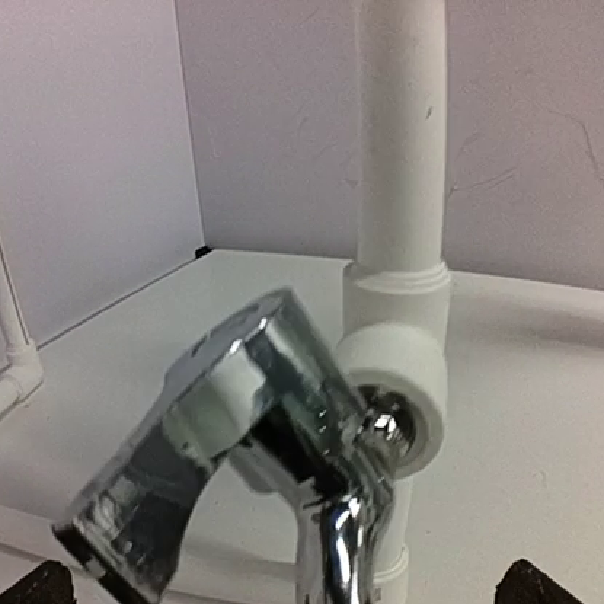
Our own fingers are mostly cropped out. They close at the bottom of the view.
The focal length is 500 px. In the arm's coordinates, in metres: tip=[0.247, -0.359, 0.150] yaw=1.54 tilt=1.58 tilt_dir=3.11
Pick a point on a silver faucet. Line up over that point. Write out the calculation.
Silver faucet: pixel (275, 422)
Where the gripper would land: (291, 591)
Gap right in the picture ≈ 0.001 m
Gap up in the picture ≈ 0.009 m
Picture right, in the arm's axes = (cos(yaw), sin(yaw)) = (cos(1.54), sin(1.54)) = (0.031, 1.000)
Picture up, in the arm's axes = (-sin(yaw), cos(yaw)) = (-1.000, 0.031)
Move = gap right × picture right + gap up × picture up = 0.001 × (0.031, 1.000) + 0.009 × (-1.000, 0.031) = (-0.009, 0.001) m
New position = tip + move = (0.247, -0.359) + (-0.009, 0.001) = (0.238, -0.358) m
Distance to move = √((-0.009)² + 0.001²) = 0.009 m
Lined up before moving (within 0.02 m)? 0.009 < 0.02, so yes
